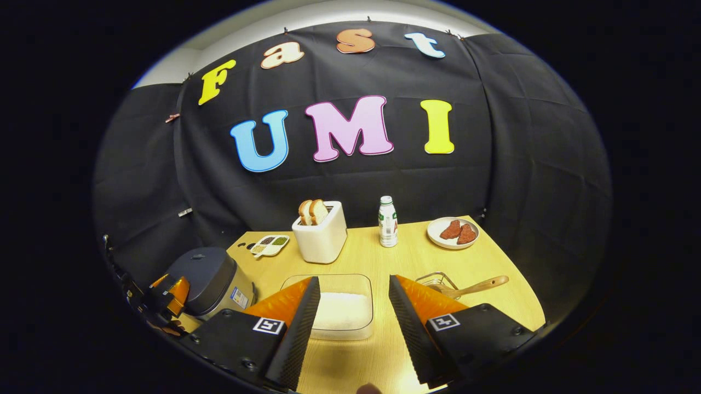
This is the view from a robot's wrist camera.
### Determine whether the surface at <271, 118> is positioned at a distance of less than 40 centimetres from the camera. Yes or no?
no

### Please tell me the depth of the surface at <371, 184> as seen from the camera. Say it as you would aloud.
eighty-three centimetres

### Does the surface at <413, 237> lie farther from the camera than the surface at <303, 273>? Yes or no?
yes

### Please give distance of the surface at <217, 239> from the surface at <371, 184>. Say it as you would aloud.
one hundred one centimetres

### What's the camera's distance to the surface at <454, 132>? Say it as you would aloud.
seventy-four centimetres

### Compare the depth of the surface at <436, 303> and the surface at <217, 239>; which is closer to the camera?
the surface at <436, 303>

